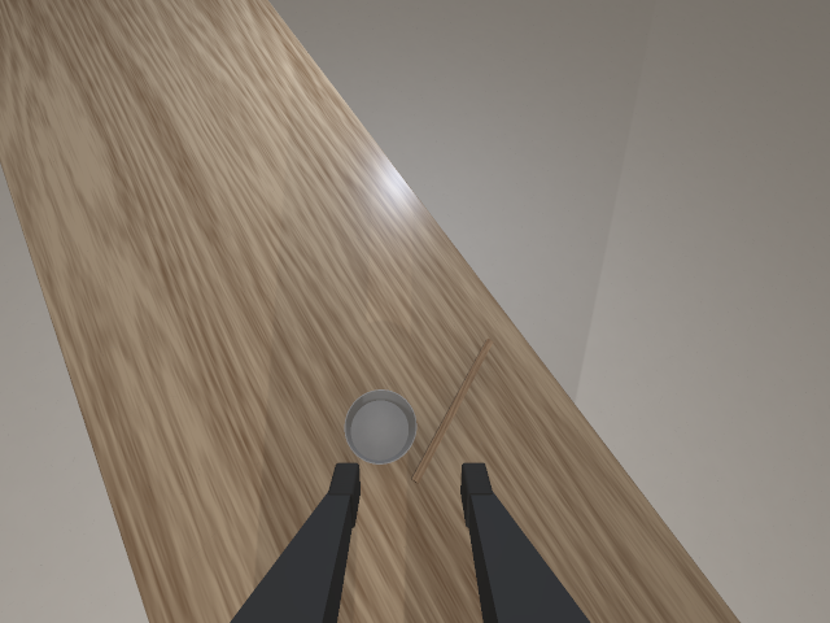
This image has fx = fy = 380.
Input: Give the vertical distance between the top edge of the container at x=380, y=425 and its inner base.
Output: 3.8 cm
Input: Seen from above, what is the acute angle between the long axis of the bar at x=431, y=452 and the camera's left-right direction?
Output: 59°
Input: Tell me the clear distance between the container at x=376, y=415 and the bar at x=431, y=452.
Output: 2.3 cm
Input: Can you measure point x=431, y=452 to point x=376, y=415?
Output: 8.0 cm
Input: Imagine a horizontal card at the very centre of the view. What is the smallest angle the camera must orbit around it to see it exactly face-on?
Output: 25°
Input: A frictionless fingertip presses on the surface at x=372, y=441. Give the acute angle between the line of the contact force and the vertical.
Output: 0°
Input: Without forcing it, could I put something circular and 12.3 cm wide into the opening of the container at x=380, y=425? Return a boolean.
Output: false
